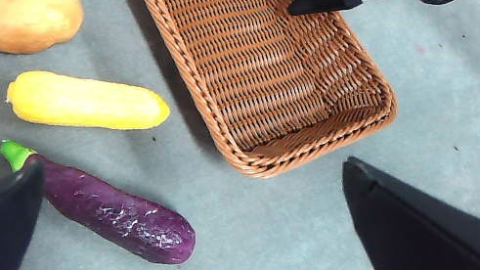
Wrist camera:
<question>How much is the width of the eggplant, in inches?</question>
<answer>1.4 inches</answer>
<question>I need the actual distance from the potato at pixel x=26, y=18 to the corn cob at pixel x=87, y=101, not the on-screen one. Measure in inches.</question>
<answer>3.5 inches</answer>
<question>Looking at this photo, what's the depth of the eggplant, in inches?</question>
<answer>13.1 inches</answer>
<question>How far away from the viewer does the corn cob sit, in inches?</question>
<answer>14.5 inches</answer>
<question>What length does the eggplant have, in inches?</question>
<answer>6.1 inches</answer>
